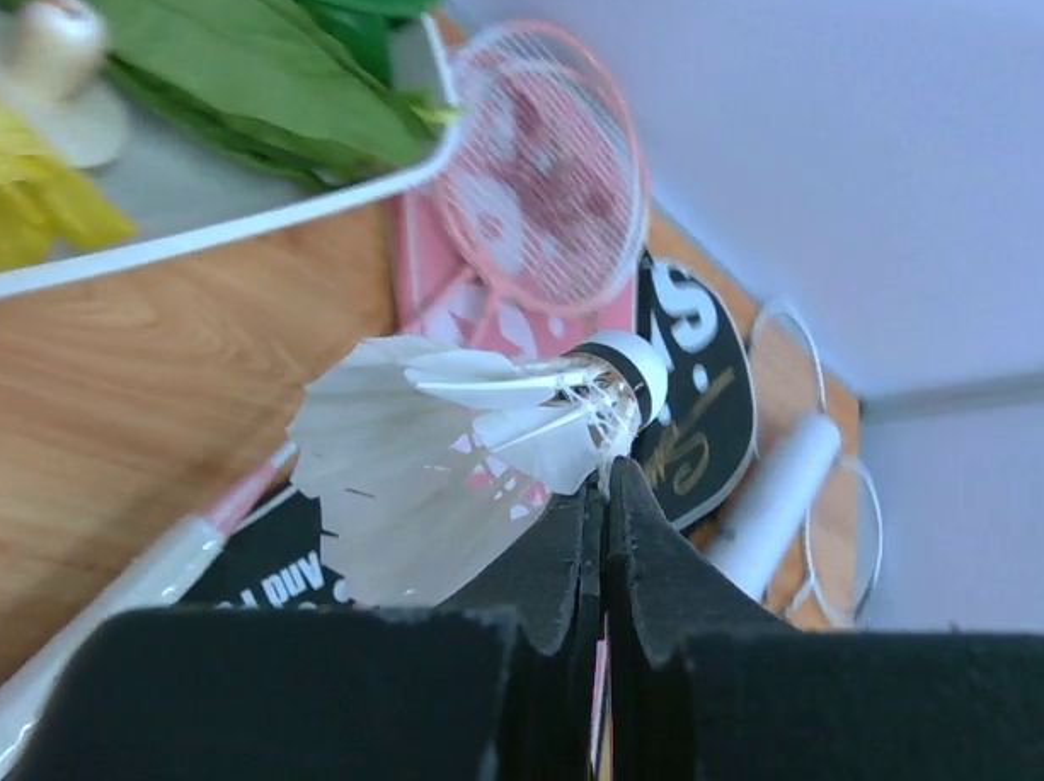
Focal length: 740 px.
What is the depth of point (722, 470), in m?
0.725
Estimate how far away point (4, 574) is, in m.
0.319
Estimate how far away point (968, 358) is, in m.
0.973
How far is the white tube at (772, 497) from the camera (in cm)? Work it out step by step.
Physical span ≈ 6.4 cm
Endpoints: (748, 484), (805, 516)
Span in pixels = √((805 - 748)² + (516 - 484)²) = 65 px
Distance from the camera = focal length · physical span / span in pixels = 740 · 6.4 / 65 = 72.9 cm
